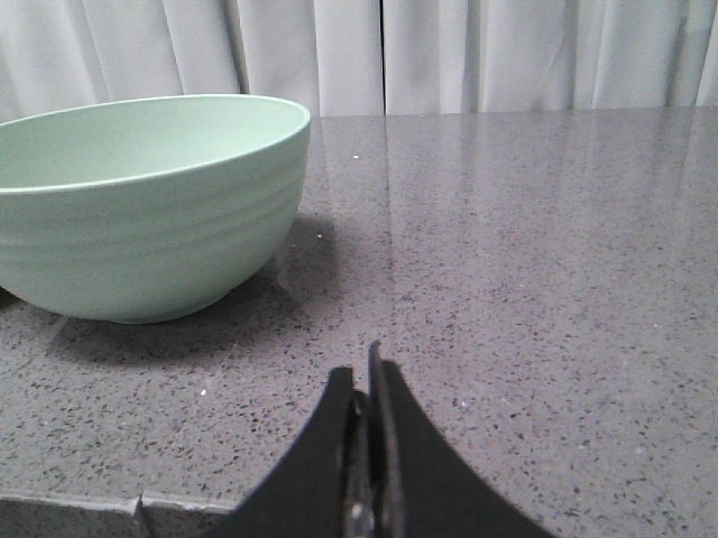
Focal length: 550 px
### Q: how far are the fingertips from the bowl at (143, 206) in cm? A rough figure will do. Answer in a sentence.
It measures 15 cm.

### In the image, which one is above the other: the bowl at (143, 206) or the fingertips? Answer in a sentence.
In the image, the bowl at (143, 206) is above the fingertips.

